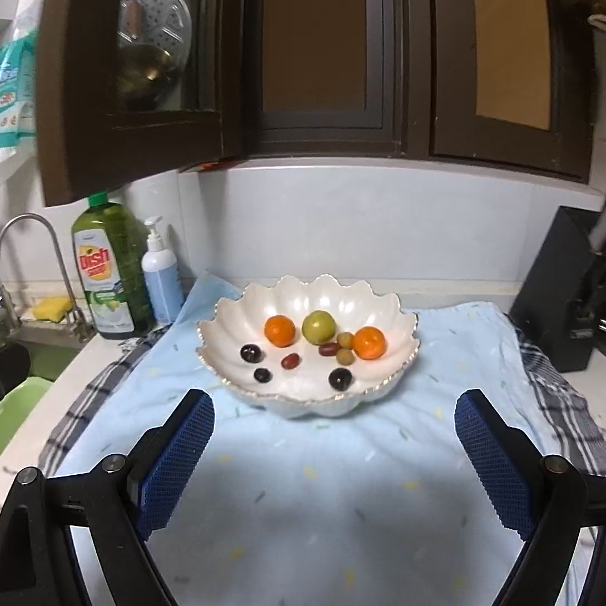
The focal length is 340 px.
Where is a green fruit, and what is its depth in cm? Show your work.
Location: (318, 327)
Endpoints: (303, 336), (332, 319)
Size in the image = sqrt((332 - 303)**2 + (336 - 319)**2) = 34 px
Physical size ~ 4.8 cm
Distance from the camera = focal length * physical size / size in the image = 340 * 4.8 / 34 = 48.0 cm
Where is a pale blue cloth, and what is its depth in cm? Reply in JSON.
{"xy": [362, 520], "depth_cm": 25.9}
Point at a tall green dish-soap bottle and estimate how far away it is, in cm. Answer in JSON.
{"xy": [108, 247], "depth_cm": 43.1}
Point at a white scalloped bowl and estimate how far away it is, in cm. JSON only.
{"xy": [303, 390], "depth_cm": 40.8}
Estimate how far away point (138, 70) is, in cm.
35.1
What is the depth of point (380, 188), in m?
0.505
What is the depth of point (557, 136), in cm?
50.5
